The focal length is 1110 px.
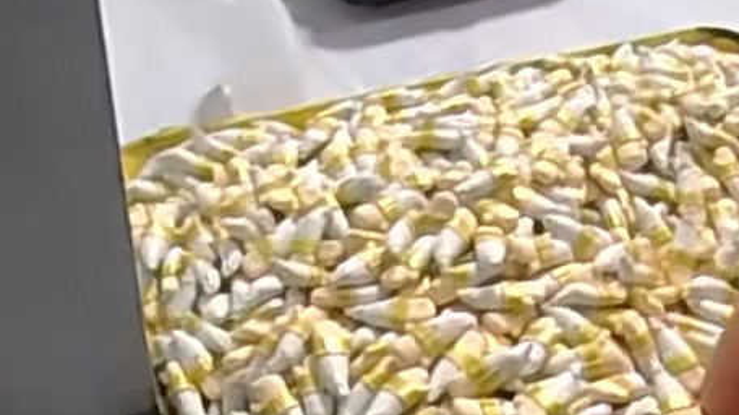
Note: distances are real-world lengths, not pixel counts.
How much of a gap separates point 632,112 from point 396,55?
10.6 cm

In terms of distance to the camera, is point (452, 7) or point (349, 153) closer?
point (349, 153)

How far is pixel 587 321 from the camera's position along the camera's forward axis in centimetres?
27.7

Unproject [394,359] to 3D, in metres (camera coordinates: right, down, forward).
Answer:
(0.006, 0.036, 0.266)

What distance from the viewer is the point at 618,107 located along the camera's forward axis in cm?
34.7

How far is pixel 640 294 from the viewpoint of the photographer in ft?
0.945

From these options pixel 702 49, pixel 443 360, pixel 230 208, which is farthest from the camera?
pixel 702 49

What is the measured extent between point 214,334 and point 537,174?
0.322 feet

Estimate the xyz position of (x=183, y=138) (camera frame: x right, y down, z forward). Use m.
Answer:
(-0.057, -0.021, 0.349)

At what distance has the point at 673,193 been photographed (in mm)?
327

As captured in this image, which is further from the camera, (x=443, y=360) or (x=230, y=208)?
(x=230, y=208)

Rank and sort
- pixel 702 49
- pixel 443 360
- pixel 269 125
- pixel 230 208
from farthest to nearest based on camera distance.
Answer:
1. pixel 702 49
2. pixel 269 125
3. pixel 230 208
4. pixel 443 360

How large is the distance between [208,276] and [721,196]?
0.154 m

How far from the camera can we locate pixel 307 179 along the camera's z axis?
328 millimetres

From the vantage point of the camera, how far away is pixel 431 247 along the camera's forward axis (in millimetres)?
284

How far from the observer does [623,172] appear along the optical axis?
0.328 metres

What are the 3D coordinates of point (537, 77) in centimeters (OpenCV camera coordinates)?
(5.7, -4.4, 37.1)

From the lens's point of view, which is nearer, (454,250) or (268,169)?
(454,250)

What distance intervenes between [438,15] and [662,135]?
12.8cm

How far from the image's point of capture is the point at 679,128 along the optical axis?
1.144 ft

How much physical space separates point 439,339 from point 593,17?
0.222m

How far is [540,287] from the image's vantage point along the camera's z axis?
28.0 cm

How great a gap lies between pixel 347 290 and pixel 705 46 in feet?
0.641
